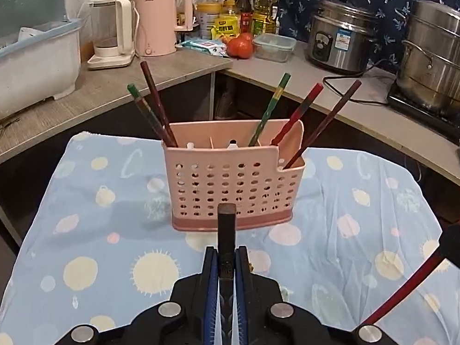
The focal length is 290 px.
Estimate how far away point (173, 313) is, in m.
0.08
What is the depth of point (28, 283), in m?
0.31
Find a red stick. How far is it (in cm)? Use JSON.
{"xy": [425, 269], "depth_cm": 12.6}
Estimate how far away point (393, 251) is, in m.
0.39
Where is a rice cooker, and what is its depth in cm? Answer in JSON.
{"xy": [341, 36], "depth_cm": 84.2}
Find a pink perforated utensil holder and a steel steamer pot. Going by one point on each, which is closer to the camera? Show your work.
Pink perforated utensil holder: at (233, 185), depth ≈ 36.9 cm
Steel steamer pot: at (441, 56), depth ≈ 57.0 cm
Comparison: 36.9 < 57.0
Answer: pink perforated utensil holder
